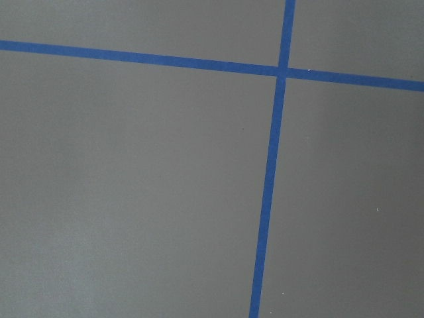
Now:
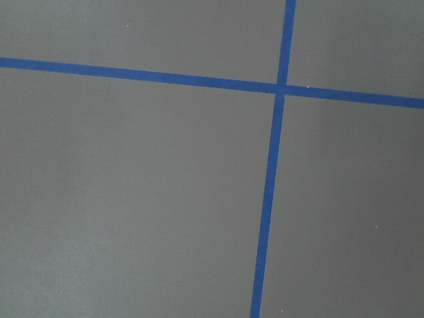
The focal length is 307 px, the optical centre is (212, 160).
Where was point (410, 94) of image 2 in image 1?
[411, 77]
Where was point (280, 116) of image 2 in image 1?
[281, 99]
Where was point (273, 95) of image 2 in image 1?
[275, 78]
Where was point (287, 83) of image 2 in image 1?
[289, 66]
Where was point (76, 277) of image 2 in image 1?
[78, 260]
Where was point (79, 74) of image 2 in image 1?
[82, 57]
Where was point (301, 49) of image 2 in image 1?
[303, 32]
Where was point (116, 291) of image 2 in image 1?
[118, 274]
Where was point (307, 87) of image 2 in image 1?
[308, 70]
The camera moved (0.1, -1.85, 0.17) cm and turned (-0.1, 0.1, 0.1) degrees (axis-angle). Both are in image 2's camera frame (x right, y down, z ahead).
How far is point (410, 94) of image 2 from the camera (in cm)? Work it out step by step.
In image 1: (411, 77)
Lens distortion: small
With the camera's turn undone = (411, 77) rotated by (0.1, -0.1, -0.1) degrees = (410, 76)
Parallax in y = 76 − 94 = -18 px
Pixels from centre = 76 − 160 = -84 px
Depth = (focal length × move down − pixels from centre × move ahead) ÷ parallax = (307 × (-1.85) − (-84) × 0.17) ÷ (-18) = (-567.95 − (-14.28)) ÷ (-18) = -553.67 ÷ (-18) = 30.8 cm
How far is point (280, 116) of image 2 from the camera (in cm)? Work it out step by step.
In image 1: (281, 99)
Lens distortion: small
With the camera's turn undone = (281, 99) rotated by (0.1, -0.1, -0.1) degrees = (280, 98)
Parallax in y = 98 − 116 = -18 px
Pixels from centre = 98 − 160 = -62 px
Depth = (focal length × move down − pixels from centre × move ahead) ÷ parallax = (307 × (-1.85) − (-62) × 0.17) ÷ (-18) = (-567.95 − (-10.54)) ÷ (-18) = -557.41 ÷ (-18) = 31.0 cm
